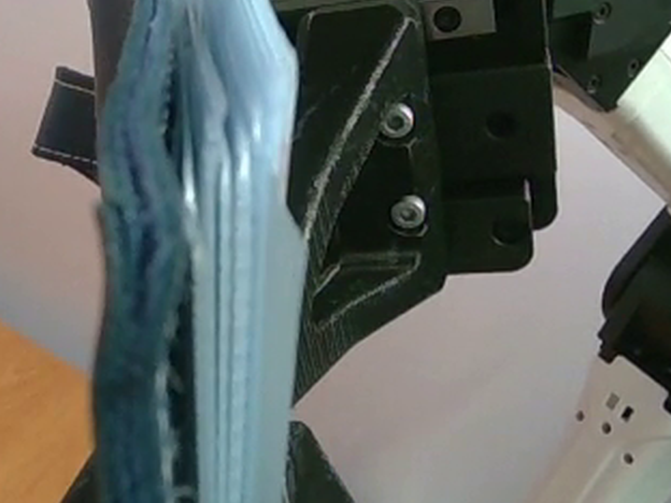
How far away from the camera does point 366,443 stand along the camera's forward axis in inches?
34.40

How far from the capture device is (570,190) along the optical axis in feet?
2.595

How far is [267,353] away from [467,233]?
129 millimetres

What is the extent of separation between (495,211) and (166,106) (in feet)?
0.435

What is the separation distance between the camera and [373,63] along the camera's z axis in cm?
15.6

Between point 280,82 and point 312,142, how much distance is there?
0.073 metres

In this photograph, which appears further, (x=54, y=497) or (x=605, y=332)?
(x=54, y=497)

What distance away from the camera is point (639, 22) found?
277 millimetres

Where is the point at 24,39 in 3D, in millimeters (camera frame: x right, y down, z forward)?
(-317, -216, 813)

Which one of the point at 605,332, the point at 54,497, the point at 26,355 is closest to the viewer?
the point at 605,332

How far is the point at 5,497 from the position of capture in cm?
63.5

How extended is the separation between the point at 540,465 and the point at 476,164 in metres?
0.718

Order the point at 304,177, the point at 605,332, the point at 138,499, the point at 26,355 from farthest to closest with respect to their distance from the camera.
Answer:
1. the point at 26,355
2. the point at 605,332
3. the point at 304,177
4. the point at 138,499

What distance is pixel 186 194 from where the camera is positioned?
0.221 ft

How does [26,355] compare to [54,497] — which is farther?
[26,355]

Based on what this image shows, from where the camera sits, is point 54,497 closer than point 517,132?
No

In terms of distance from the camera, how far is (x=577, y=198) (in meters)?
0.791

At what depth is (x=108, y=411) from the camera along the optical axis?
67mm

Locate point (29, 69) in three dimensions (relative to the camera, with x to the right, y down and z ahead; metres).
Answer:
(-0.314, -0.186, 0.820)

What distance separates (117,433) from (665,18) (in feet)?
0.865

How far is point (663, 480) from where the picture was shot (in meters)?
0.477

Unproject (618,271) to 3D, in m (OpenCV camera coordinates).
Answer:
(0.156, 0.010, 0.504)

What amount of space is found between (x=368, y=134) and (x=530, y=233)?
0.193 feet
